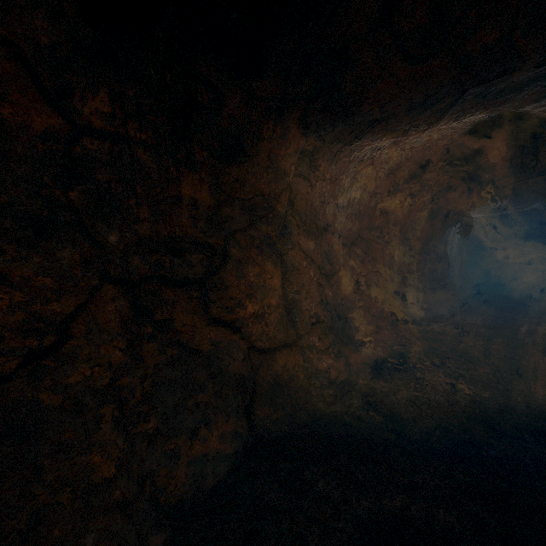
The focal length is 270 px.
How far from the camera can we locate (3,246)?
2.32 meters

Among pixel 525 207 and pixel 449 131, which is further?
pixel 525 207

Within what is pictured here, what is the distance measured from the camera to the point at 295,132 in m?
4.14

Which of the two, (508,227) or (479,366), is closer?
(479,366)

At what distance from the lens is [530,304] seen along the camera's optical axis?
13328 millimetres

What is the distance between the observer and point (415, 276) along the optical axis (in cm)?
1061

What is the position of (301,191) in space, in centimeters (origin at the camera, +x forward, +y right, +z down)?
(519, 54, -155)

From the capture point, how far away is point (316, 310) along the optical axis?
18.2 ft

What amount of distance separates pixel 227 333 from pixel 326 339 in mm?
2328

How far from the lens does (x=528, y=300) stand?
44.6 ft

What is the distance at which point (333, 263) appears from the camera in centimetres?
606

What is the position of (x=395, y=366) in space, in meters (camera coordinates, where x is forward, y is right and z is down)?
(6.49, 2.91, 2.22)

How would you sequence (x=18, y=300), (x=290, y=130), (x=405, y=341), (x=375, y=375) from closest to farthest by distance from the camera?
(x=18, y=300) → (x=290, y=130) → (x=375, y=375) → (x=405, y=341)

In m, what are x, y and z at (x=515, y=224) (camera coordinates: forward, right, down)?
(18.47, 16.42, -3.26)

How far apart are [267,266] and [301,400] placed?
215 cm

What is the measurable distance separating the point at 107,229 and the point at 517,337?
1073 cm

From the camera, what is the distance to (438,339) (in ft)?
27.2

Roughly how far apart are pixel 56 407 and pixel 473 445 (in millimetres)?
4863

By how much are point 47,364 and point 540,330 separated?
12452 mm

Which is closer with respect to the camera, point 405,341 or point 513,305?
point 405,341

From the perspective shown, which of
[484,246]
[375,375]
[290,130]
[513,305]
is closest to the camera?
[290,130]

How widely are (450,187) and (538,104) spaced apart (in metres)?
4.31

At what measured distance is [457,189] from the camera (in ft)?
26.6
